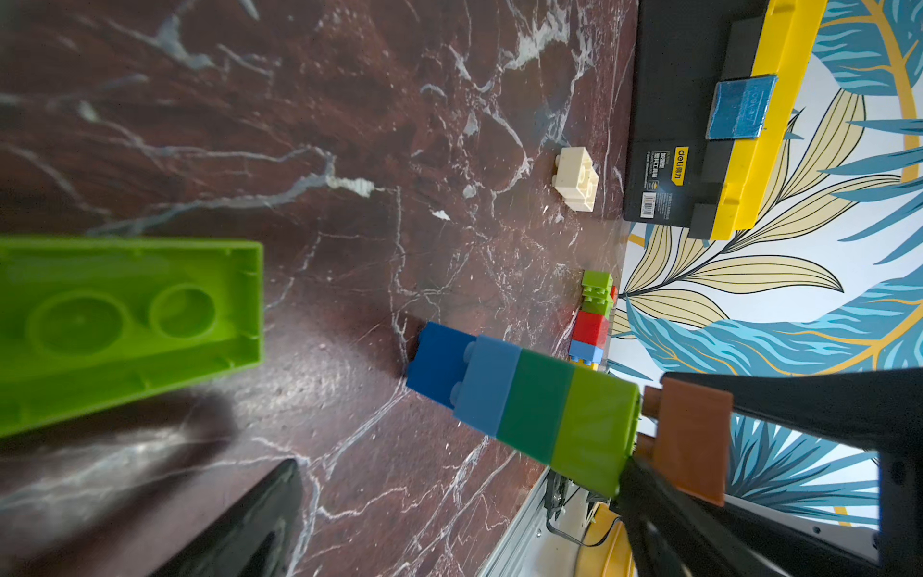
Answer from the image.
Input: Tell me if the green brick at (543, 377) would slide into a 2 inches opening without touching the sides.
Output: Yes
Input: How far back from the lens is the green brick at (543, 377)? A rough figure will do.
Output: 11 centimeters
